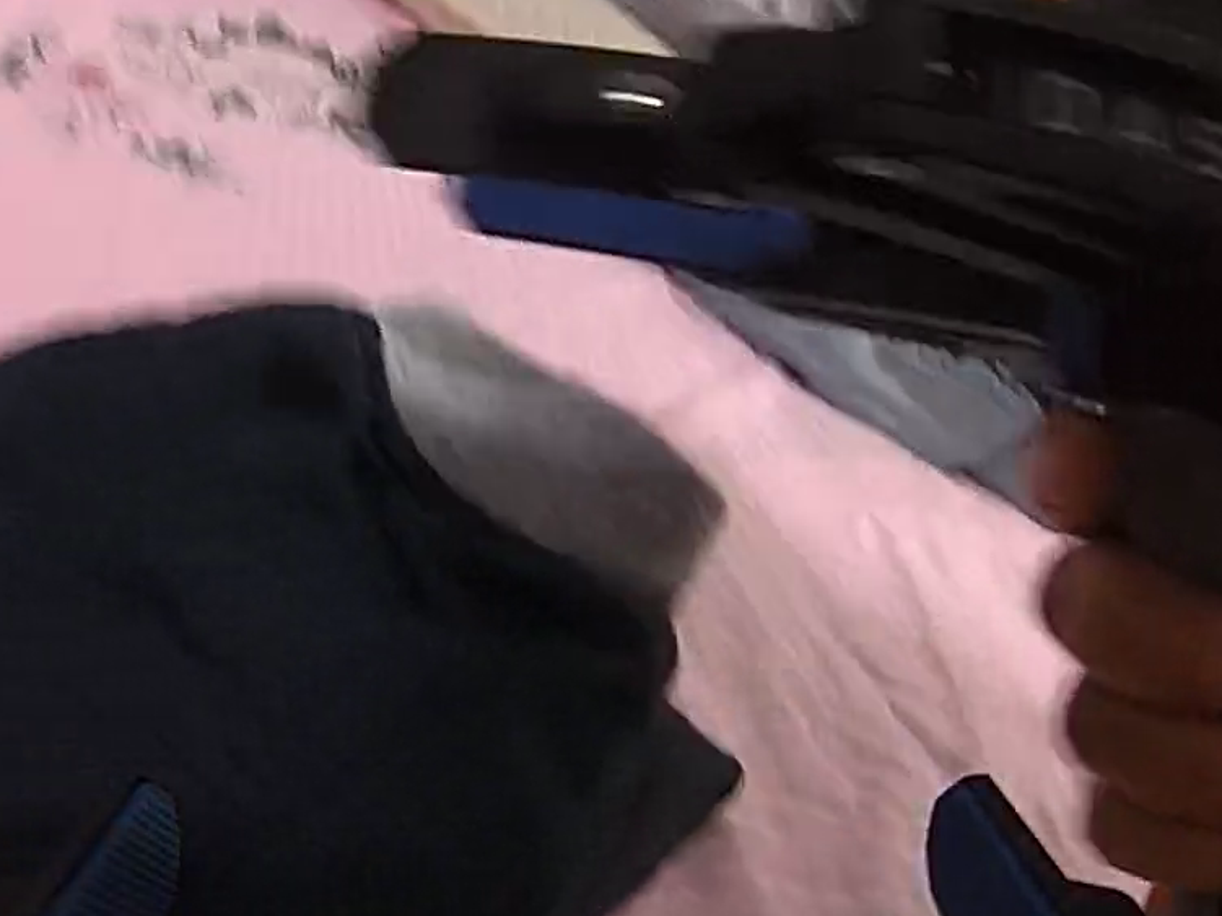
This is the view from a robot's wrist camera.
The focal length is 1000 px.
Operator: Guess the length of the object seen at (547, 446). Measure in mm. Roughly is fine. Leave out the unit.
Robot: 73
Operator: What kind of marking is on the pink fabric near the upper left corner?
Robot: It has blurry dark markings with a small reddish spot among them.
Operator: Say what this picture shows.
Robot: A blurry close-up shows dark and pink fabric lying together, with a hand and a black device at the right and blue gripper tips along the bottom edge.
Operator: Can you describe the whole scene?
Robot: Pink fabric covers much of the view, with a piece of dark cloth that has a grey section at its edge lying on the left. A black device with blue parts reaches in from the upper right, and a person's fingers are visible at the right side. Two blue gripper tips show at the bottom, and the image is blurred.
